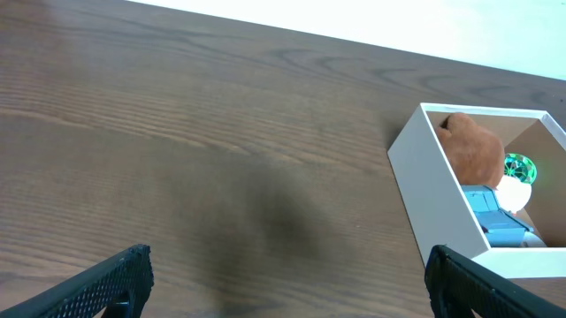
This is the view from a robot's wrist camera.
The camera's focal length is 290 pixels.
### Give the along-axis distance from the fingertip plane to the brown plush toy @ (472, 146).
23.8 centimetres

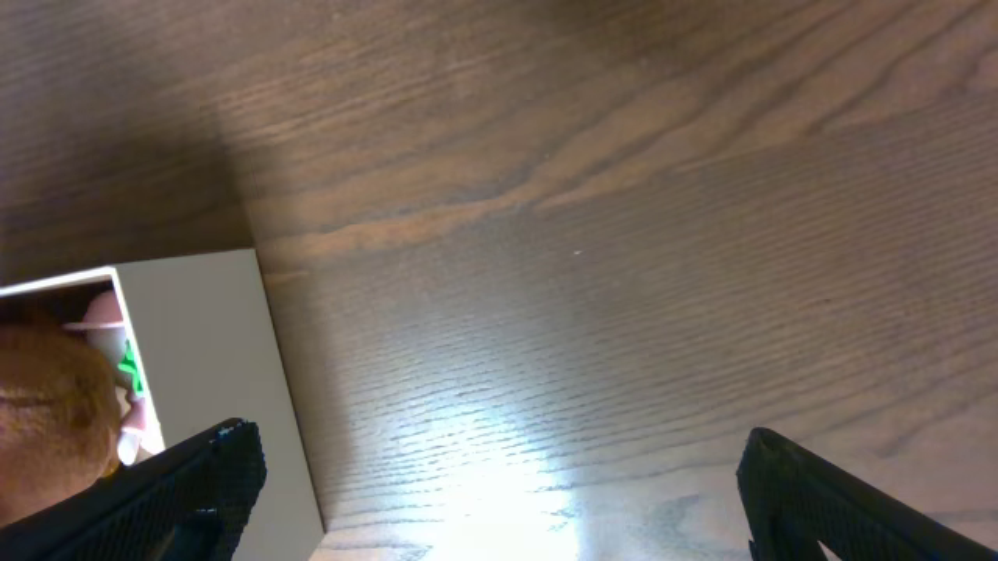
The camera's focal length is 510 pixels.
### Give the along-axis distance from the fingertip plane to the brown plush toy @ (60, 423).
13.3 centimetres

